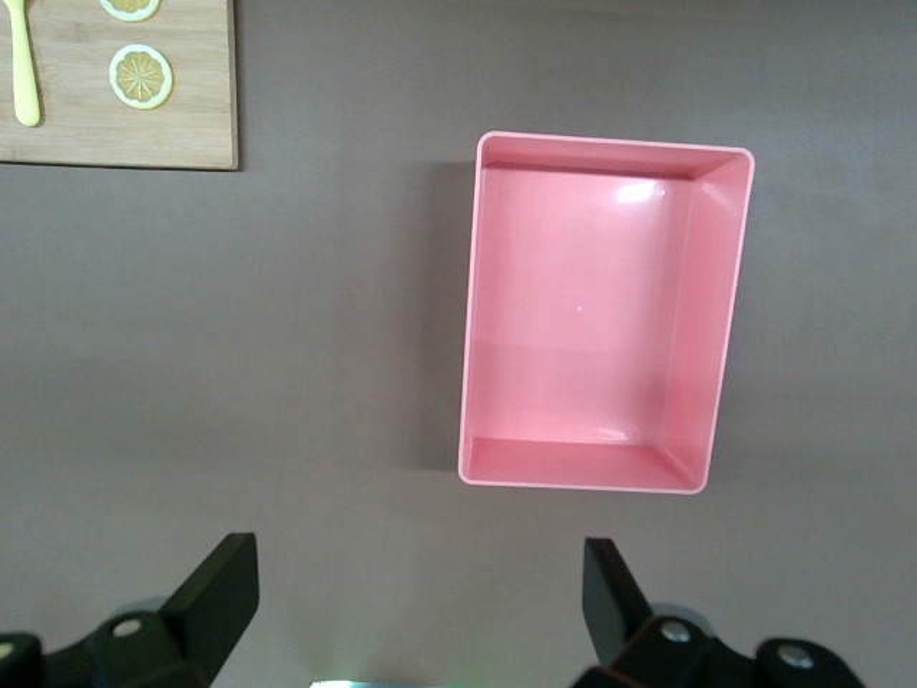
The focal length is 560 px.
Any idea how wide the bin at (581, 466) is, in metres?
It's about 0.256 m across.

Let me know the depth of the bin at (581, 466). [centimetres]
Somewhere near 56.6 cm.

